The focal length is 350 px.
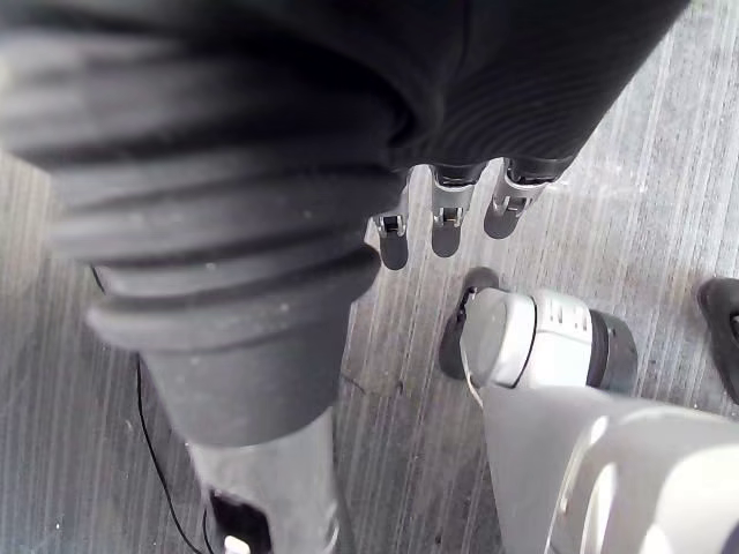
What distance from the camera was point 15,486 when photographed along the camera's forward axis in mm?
938

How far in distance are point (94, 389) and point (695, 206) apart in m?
1.214

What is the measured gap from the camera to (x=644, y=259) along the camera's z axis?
53.4 cm

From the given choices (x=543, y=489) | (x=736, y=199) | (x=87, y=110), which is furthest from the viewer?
(x=736, y=199)

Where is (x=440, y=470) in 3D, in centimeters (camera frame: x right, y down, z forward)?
(14.7, 33.0, 64.6)

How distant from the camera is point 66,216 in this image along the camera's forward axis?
0.161 ft

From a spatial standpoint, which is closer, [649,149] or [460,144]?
[460,144]

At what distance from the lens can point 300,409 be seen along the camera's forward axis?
6.3 centimetres

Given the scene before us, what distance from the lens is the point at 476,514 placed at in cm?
64.2

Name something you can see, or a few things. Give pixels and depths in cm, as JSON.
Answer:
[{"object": "grey floor", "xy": [647, 139], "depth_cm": 51.5}]

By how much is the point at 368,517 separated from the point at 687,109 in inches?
34.51

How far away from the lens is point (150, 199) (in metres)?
0.047

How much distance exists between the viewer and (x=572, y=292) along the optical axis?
0.559 metres

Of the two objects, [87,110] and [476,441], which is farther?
[476,441]

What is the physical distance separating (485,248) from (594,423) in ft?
1.452

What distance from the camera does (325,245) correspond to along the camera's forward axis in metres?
0.059

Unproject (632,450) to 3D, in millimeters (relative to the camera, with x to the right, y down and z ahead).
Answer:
(107, 63, 137)

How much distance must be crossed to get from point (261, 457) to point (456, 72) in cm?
7.7
